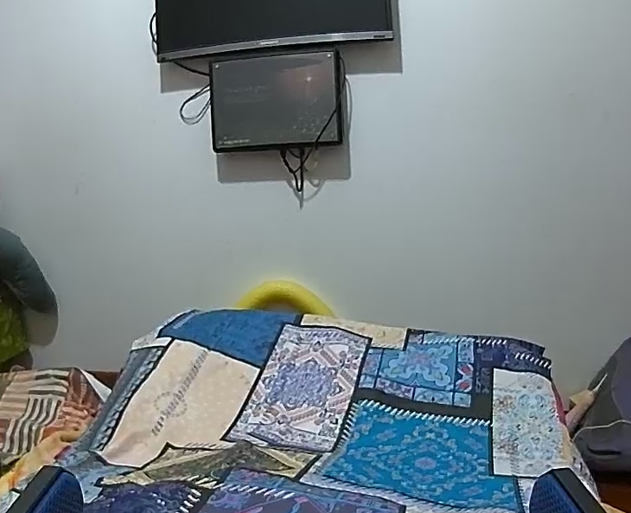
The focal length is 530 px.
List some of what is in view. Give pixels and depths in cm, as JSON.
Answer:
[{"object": "grey bag", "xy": [630, 402], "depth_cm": 135.7}]

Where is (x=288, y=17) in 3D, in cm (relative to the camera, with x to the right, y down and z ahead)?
(-7.6, -71.9, 149.1)

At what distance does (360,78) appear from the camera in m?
1.561

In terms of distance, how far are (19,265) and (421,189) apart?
1356mm

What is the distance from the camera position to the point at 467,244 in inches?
63.23

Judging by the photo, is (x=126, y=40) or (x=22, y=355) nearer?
(x=126, y=40)

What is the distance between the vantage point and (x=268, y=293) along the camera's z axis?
1702mm

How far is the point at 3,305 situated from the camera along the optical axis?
169.7cm

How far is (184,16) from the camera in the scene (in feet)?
5.009

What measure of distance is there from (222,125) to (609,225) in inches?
48.97

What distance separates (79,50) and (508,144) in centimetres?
146.3

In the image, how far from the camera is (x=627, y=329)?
1.572 metres

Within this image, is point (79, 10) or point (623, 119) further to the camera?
point (79, 10)

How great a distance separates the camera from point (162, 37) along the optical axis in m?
1.548

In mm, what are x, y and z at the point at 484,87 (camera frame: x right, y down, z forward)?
(508, -520, 1512)

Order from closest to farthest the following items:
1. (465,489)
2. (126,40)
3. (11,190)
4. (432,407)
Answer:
1. (465,489)
2. (432,407)
3. (126,40)
4. (11,190)

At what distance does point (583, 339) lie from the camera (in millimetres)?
1602

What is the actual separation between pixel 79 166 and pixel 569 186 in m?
1.623
